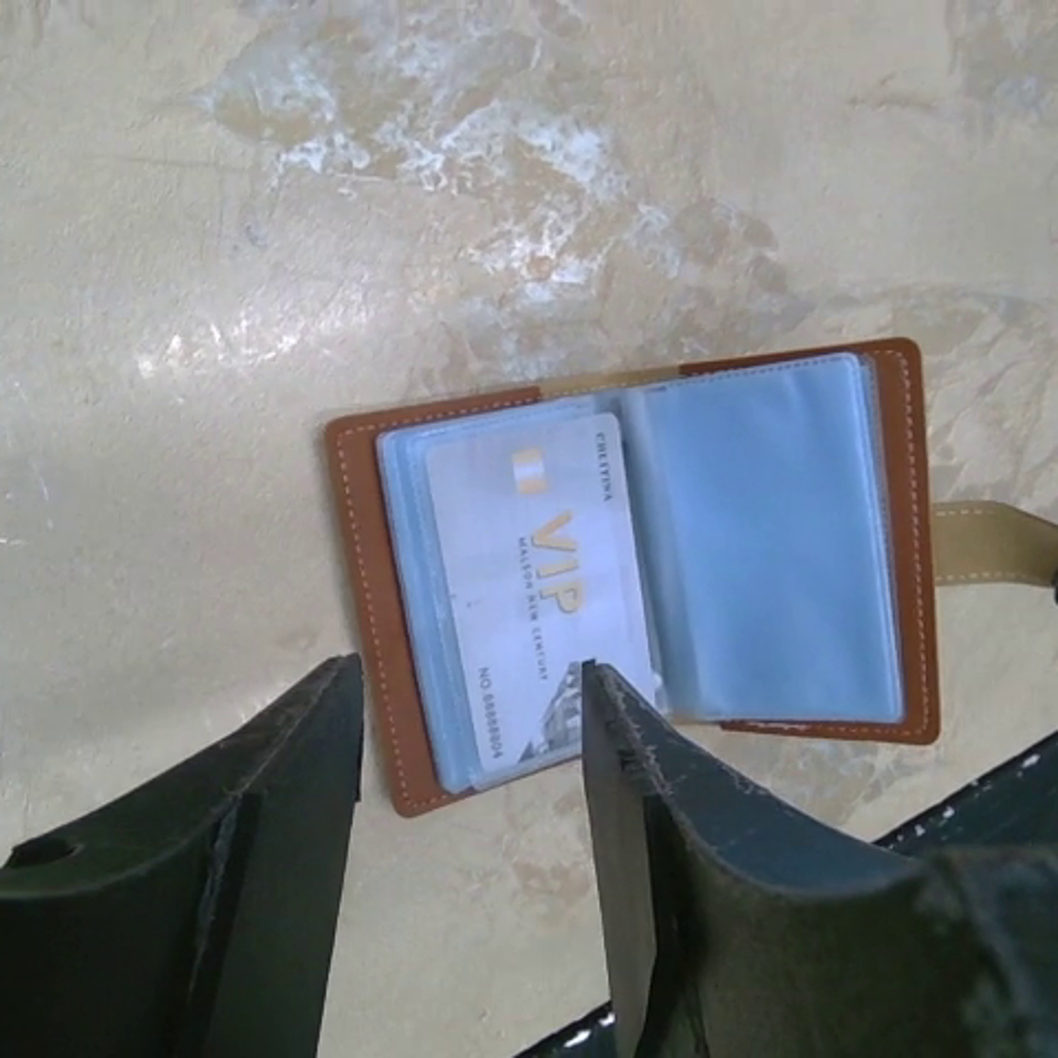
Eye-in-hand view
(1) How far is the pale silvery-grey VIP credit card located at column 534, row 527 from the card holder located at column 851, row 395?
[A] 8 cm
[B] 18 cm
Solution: [A]
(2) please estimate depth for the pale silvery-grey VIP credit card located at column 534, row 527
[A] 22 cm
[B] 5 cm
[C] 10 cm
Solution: [A]
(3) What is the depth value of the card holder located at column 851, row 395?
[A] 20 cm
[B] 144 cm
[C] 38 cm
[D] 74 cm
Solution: [A]
